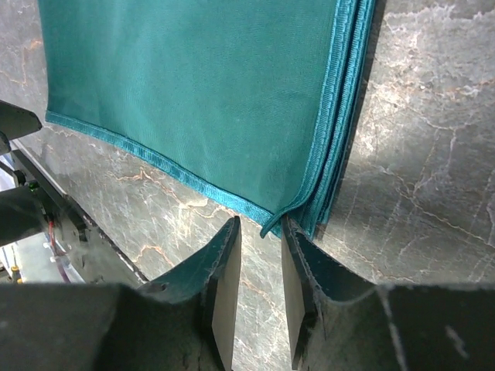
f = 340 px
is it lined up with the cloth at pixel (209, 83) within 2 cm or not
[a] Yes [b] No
b
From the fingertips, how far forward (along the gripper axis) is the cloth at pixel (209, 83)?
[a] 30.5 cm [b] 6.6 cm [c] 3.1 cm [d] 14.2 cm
b
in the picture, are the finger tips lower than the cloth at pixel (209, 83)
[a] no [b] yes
b
